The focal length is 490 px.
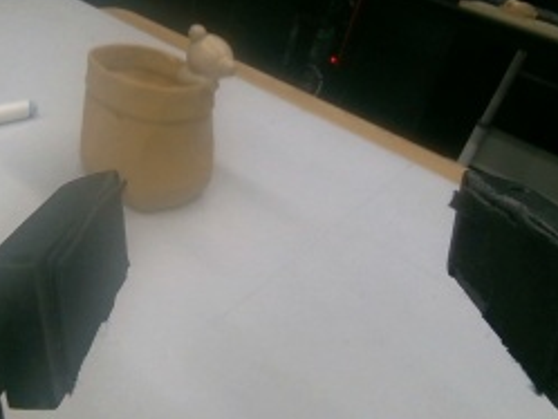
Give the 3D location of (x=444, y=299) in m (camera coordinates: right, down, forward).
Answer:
(0.097, 0.052, 0.294)

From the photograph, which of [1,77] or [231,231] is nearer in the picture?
[231,231]

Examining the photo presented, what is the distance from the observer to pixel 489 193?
0.303ft

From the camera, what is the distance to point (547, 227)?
0.08 metres

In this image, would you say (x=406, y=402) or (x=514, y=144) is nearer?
(x=406, y=402)

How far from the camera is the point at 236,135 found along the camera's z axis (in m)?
0.40

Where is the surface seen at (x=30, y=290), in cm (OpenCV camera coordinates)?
(-3.4, 1.1, 6.5)

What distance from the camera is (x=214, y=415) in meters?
0.19

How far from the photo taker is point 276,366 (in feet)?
0.72

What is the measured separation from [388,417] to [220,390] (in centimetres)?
7.3

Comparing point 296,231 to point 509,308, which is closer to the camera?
point 509,308

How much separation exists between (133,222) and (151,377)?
0.338ft

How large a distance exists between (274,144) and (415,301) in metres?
0.18

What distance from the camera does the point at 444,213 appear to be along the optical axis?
384 mm

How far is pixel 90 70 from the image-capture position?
0.26m

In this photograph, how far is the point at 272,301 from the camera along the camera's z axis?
253mm

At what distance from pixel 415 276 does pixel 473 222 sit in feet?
0.72

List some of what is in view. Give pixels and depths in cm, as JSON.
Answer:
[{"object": "small tan cup", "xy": [146, 126], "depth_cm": 25.7}]
